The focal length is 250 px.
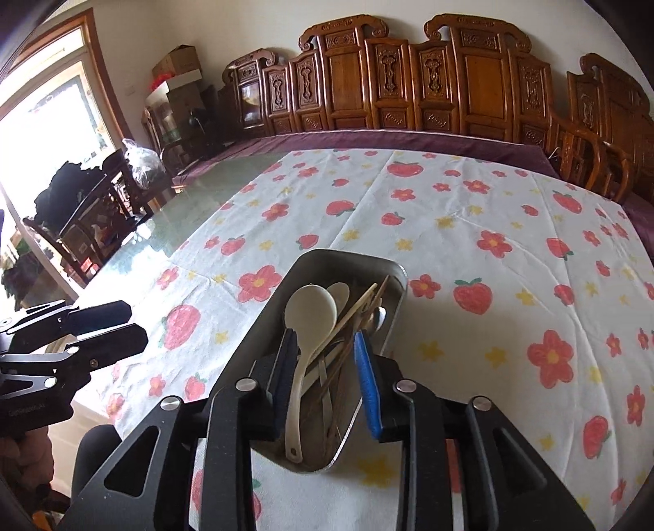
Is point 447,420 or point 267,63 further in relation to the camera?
point 267,63

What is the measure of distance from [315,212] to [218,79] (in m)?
1.821

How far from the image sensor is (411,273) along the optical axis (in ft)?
0.988

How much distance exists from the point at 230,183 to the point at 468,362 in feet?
2.325

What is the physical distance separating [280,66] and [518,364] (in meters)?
1.716

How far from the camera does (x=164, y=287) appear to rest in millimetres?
393

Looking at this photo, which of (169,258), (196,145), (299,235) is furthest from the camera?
(196,145)

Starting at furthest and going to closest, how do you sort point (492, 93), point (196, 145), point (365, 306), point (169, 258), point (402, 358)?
point (196, 145), point (492, 93), point (169, 258), point (365, 306), point (402, 358)

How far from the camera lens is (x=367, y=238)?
0.364 metres

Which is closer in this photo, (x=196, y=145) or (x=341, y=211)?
(x=341, y=211)

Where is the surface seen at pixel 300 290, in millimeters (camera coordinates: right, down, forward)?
(-27, 25, 255)

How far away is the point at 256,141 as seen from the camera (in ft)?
4.762

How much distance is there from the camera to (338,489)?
5.86 inches

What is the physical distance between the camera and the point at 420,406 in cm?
6.4

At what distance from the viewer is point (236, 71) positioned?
4.254 feet

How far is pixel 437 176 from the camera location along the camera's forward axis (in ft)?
1.512

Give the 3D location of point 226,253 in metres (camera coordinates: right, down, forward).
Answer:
(-0.174, -0.021, 0.415)

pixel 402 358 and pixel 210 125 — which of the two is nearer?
pixel 402 358

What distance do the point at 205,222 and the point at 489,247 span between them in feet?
1.839

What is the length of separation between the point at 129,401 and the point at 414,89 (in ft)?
4.688

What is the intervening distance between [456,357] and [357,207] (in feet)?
0.968

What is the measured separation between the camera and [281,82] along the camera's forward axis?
1.234m

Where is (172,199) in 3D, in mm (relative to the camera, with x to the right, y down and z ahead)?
(-534, -234, 738)
